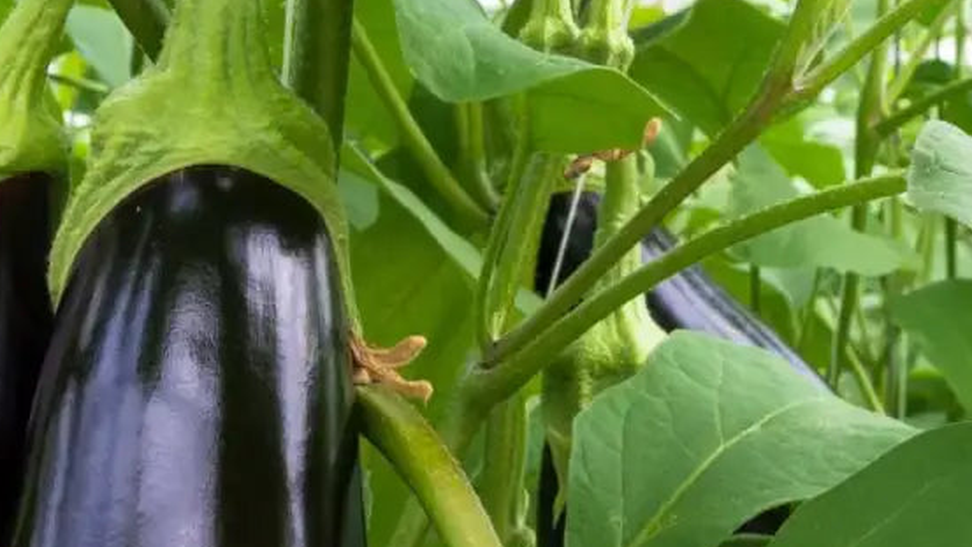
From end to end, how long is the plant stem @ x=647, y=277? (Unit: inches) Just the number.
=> 3.7
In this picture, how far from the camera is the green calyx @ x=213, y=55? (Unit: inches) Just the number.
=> 18.7
